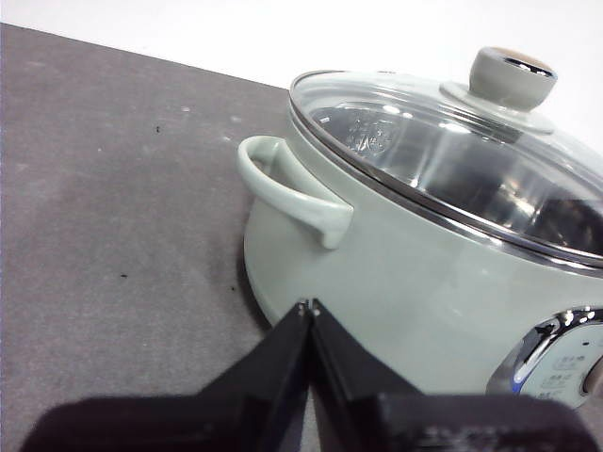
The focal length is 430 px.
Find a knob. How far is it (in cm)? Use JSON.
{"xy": [507, 77], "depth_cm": 23.3}
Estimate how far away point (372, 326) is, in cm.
21.1
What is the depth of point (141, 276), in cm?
29.3
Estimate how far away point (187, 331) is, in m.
0.266
